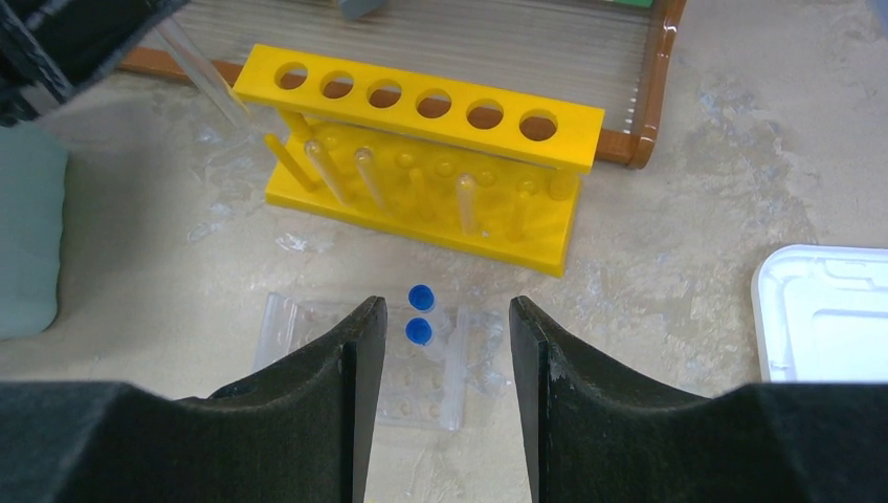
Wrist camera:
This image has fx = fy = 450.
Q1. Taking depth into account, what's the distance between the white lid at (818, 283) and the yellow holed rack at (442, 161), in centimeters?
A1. 27.0 centimetres.

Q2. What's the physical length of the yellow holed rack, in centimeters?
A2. 22.3 centimetres.

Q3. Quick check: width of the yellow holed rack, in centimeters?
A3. 11.1 centimetres.

